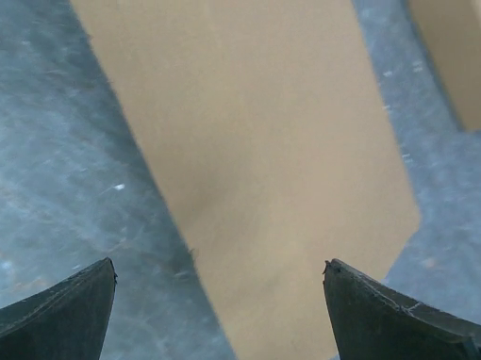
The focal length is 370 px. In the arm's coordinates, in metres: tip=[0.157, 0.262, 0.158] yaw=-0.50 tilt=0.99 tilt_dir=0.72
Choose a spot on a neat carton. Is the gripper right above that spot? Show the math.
Neat carton: pixel (251, 101)
Spot straight below the gripper: (130, 252)
Error right in the image ≈ 0.037 m
Error up in the image ≈ 0.084 m
Image right, in the arm's axes = (cos(yaw), sin(yaw)) = (cos(-0.50), sin(-0.50)) = (0.878, -0.479)
Image up, in the arm's axes = (-sin(yaw), cos(yaw)) = (0.479, 0.878)
Move = error right · image right + error up · image up = 0.037 · (0.878, -0.479) + 0.084 · (0.479, 0.878) = (0.073, 0.056) m
New position = tip + move = (0.157, 0.262) + (0.073, 0.056) = (0.230, 0.318) m
Length of the move = √(0.073² + 0.056²) = 0.092 m
Lined up (within 0.02 m)? 0.092 ≥ 0.02, so no
